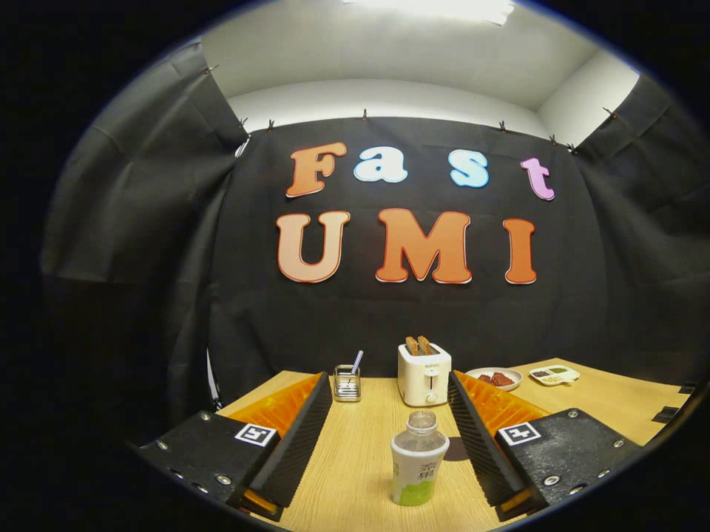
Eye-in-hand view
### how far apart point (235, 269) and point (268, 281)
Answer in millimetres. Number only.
166

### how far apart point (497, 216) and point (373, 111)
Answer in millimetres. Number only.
1229

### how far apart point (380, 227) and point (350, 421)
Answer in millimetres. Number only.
719

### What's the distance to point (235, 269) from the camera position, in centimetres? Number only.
90.8

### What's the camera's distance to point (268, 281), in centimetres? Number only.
89.3

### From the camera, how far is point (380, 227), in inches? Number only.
34.4

